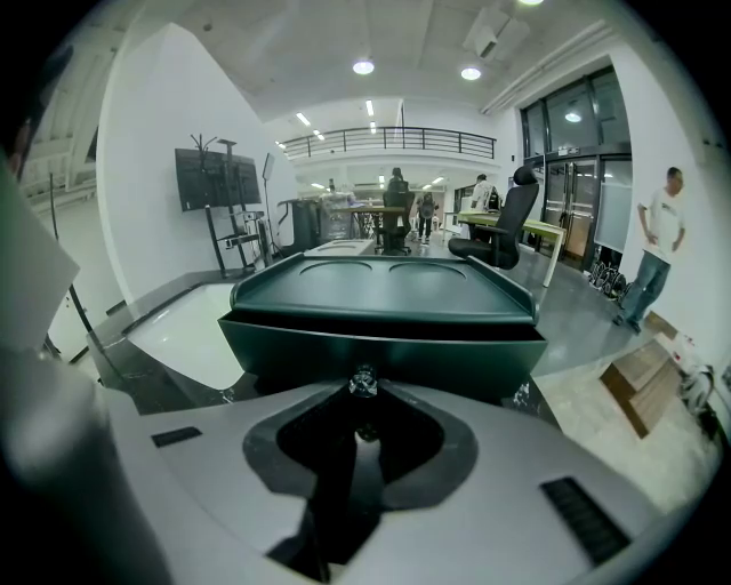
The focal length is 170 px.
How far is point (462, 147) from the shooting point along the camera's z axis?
12.720 feet

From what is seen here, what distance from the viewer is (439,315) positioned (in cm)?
10.2

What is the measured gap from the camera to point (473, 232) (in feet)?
4.670

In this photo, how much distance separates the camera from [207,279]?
0.454 m

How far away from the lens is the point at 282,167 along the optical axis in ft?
9.027

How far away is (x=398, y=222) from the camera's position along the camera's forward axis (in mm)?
2415

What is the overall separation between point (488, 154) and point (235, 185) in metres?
6.524

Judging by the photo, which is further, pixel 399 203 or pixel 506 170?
pixel 506 170

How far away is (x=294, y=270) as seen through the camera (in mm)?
171

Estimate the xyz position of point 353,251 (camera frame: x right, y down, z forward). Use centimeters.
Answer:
(-2.2, -8.8, 33.3)

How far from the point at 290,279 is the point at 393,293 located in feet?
0.323

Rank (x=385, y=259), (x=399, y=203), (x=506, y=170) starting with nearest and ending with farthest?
1. (x=385, y=259)
2. (x=399, y=203)
3. (x=506, y=170)

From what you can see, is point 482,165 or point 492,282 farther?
point 482,165

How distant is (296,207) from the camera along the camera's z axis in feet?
8.377

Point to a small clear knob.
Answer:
[363, 382]

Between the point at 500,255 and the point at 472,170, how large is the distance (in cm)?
514.8

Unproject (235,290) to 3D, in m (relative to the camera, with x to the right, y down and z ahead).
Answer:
(-0.103, -0.004, 0.119)

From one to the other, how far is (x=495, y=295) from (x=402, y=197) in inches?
98.38
